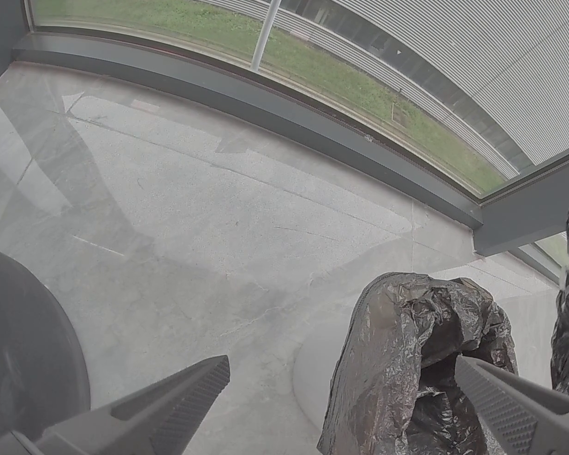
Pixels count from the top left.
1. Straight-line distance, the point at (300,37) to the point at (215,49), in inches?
Roughly 7.0 in.
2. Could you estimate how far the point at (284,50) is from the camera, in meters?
Roughly 0.405 m.
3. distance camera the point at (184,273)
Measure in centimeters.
Roughly 35.1 cm.
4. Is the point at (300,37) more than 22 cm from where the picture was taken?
Yes.
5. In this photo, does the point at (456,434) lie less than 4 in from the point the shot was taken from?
No.
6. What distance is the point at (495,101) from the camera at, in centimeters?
Roughly 33.3 cm.
